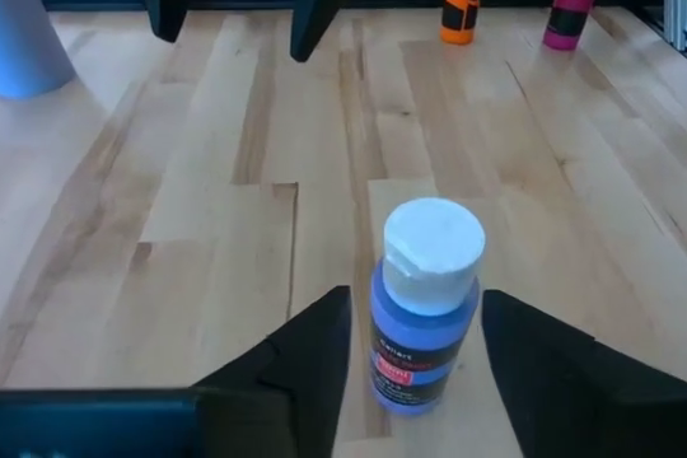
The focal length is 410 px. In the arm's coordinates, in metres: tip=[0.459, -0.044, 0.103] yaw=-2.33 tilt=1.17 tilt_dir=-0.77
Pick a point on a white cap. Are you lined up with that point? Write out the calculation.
White cap: at (434, 230)
Where the gripper would land if lowered straight down: (418, 304)
Error right in the image ≈ 0.004 m
Error up in the image ≈ 0.012 m
Image right, in the arm's axes = (cos(yaw), sin(yaw)) = (cos(-2.33), sin(-2.33)) = (-0.688, -0.725)
Image up, in the arm's axes = (-sin(yaw), cos(yaw)) = (0.725, -0.688)
Move = error right × image right + error up × image up = 0.004 × (-0.688, -0.725) + 0.012 × (0.725, -0.688) = (0.006, -0.011) m
Target = tip + move = (0.459, -0.044) + (0.006, -0.011) = (0.465, -0.055) m
Distance to move = √(0.006² + (-0.011)²) = 0.013 m
Lined up (within 0.02 m)? 0.013 < 0.02, so yes
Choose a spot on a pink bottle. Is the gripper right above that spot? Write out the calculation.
Pink bottle: at (564, 29)
Where the gripper would land if lowered straight down: (418, 304)
Error right in the image ≈ 0.163 m
Error up in the image ≈ 0.347 m
Image right, in the arm's axes = (cos(yaw), sin(yaw)) = (cos(-2.33), sin(-2.33)) = (-0.688, -0.725)
Image up, in the arm's axes = (-sin(yaw), cos(yaw)) = (0.725, -0.688)
Move = error right × image right + error up × image up = 0.163 × (-0.688, -0.725) + 0.347 × (0.725, -0.688) = (0.139, -0.357) m
Target = tip + move = (0.459, -0.044) + (0.139, -0.357) = (0.598, -0.401) m
Distance to move = √(0.139² + (-0.357)²) = 0.383 m
Lined up (within 0.02 m)? 0.383 ≥ 0.02, so no
